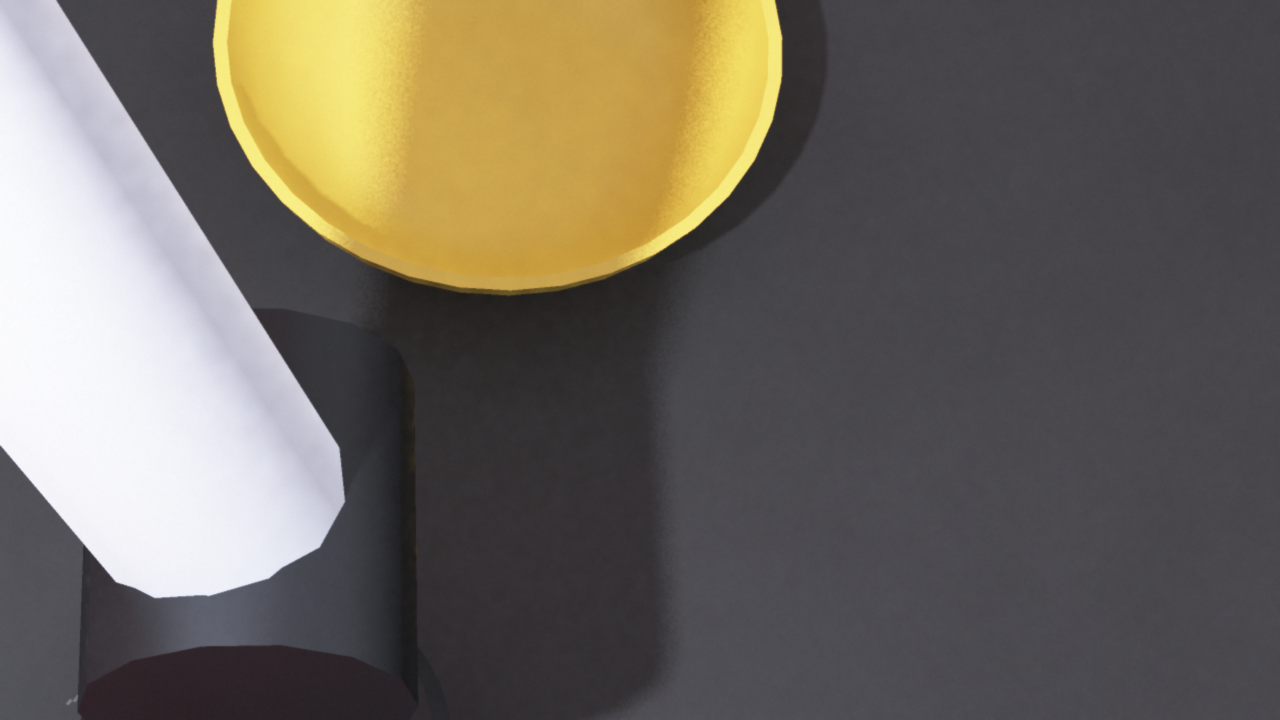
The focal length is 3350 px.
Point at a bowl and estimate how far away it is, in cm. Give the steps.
Position in the image: (500, 126)
Opposite edges: (242, 147), (759, 147)
Apparent size = 759 - 242 = 517 px
Actual size ≈ 11.3 cm
Depth = focal length · actual size / apparent size = 3350 · 11.3 / 517 = 73.2 cm
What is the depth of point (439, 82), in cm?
77.5
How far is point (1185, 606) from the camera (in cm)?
73.2
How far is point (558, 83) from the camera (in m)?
0.78
